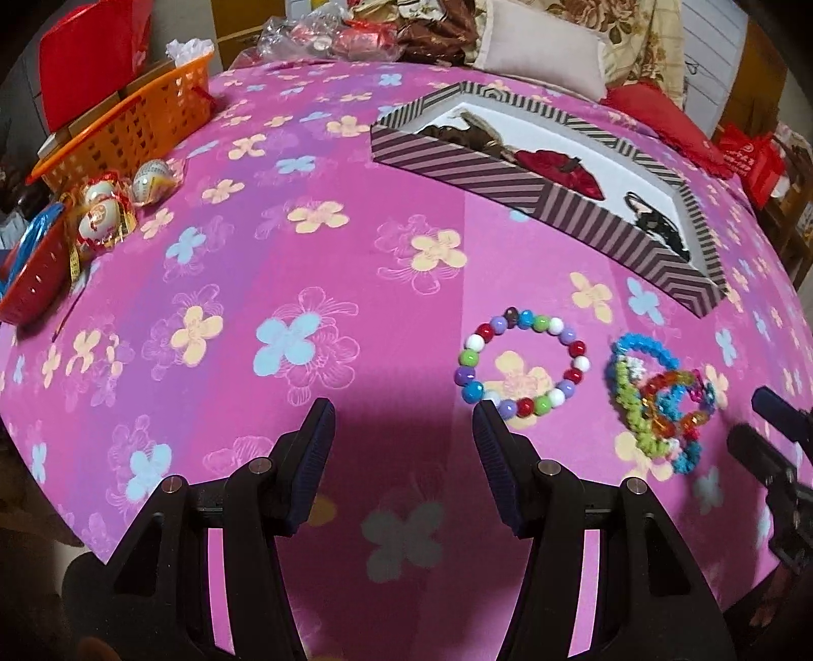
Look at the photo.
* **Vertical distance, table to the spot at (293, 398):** 0 mm.
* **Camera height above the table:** 140 mm.
